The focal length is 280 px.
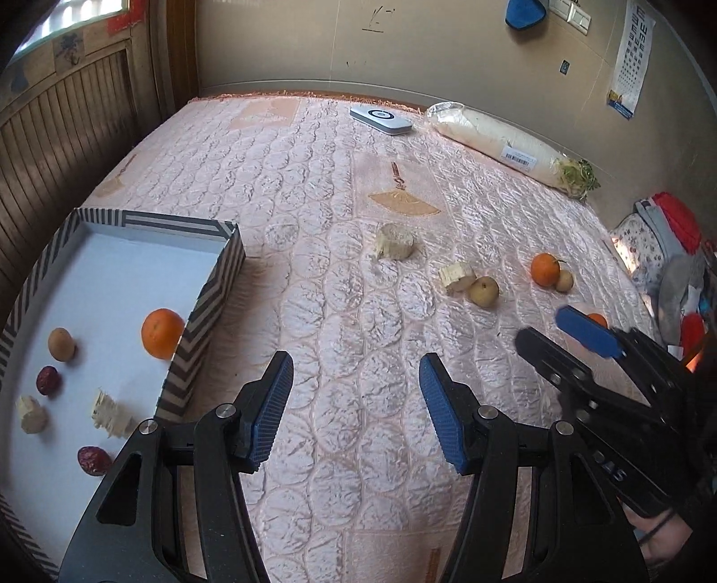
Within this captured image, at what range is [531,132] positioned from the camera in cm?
63.3

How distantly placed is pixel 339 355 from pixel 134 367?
0.147 metres

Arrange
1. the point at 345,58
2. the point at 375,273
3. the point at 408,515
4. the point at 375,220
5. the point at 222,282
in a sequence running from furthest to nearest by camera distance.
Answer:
the point at 345,58, the point at 375,220, the point at 375,273, the point at 222,282, the point at 408,515

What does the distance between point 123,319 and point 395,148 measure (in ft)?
1.231

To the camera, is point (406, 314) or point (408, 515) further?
point (406, 314)

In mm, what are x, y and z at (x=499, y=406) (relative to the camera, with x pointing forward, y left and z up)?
(165, -103, -80)

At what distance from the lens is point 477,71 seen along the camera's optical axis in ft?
1.665

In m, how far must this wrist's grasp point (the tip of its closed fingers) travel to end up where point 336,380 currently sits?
0.041

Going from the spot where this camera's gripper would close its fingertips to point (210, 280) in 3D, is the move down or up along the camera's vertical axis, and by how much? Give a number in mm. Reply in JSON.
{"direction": "up", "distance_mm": 42}

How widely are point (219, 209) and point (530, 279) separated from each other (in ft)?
1.036

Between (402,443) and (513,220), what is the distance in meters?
0.289

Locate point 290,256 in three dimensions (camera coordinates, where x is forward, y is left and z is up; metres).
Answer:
(0.214, 0.051, 0.029)

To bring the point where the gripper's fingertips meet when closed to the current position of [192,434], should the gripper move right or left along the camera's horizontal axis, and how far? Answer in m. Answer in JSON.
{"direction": "left", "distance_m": 0.049}

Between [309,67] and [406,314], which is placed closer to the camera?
[406,314]

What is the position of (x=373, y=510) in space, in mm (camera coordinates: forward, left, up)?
(122, -11, -124)

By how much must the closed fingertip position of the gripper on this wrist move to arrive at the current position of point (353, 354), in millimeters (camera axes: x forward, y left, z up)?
(45, 1, -5)

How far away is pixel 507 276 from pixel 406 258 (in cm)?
10.5

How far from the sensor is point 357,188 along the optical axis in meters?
0.276

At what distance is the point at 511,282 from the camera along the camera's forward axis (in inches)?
9.18

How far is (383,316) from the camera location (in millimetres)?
193

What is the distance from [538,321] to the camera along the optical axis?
211mm

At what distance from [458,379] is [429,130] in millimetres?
413

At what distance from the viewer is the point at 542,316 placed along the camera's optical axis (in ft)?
0.712

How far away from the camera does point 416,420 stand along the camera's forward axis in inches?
6.14

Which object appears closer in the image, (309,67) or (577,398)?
(577,398)

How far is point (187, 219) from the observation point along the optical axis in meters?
0.173

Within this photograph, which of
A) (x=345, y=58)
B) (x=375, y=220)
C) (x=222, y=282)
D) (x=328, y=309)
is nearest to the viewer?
(x=222, y=282)
